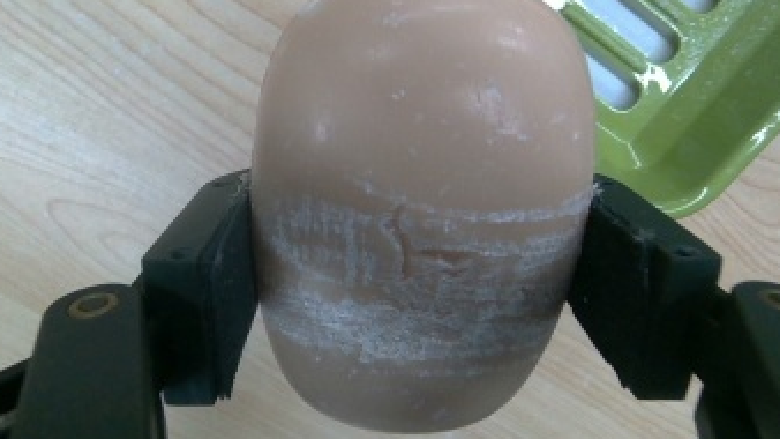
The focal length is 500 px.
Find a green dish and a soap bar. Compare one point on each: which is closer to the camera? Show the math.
Green dish: at (732, 45), depth ≈ 15.1 cm
Soap bar: at (423, 155), depth ≈ 6.9 cm
Depths: 6.9 < 15.1
Answer: soap bar
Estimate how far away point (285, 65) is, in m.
0.07
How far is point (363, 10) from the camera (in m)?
0.07
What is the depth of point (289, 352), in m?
0.09
